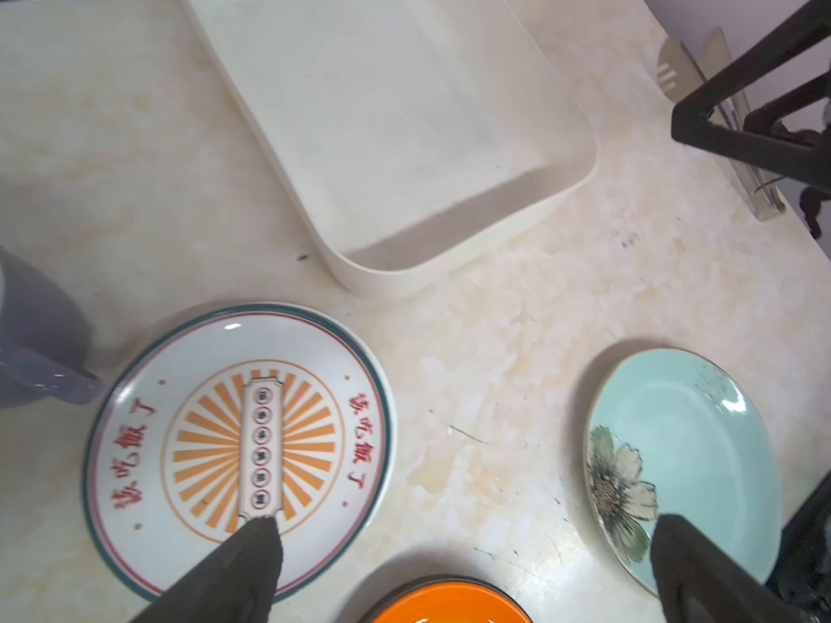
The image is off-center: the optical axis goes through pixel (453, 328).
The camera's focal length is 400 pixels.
Please provide the x, y, z coordinates, in cm, of the orange sunburst in a frame centered at the closed fingertips of the gripper and aligned with the camera (x right, y down, z forward).
[-16.9, 4.6, 16.6]
